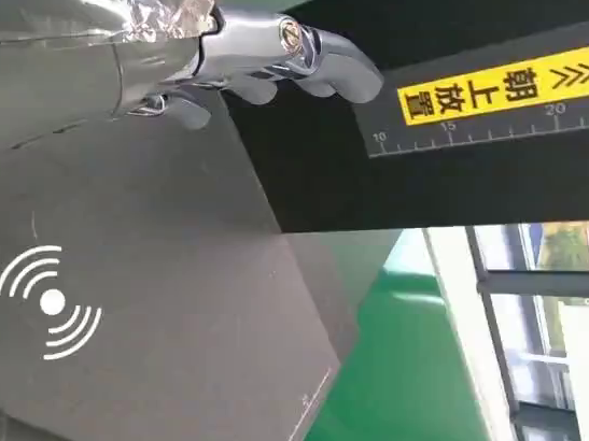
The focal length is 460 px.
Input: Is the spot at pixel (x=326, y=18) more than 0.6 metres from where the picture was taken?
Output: no
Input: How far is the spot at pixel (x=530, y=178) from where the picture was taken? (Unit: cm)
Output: Approximately 25.7 centimetres.
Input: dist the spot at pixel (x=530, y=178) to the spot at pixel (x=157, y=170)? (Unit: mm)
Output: Around 215 millimetres, point to point.
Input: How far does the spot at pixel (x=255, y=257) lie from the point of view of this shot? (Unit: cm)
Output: Around 35.3 centimetres.
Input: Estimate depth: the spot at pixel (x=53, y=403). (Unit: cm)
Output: Roughly 22.2 centimetres.
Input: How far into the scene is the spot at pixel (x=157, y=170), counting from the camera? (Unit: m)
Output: It's 0.283 metres away.
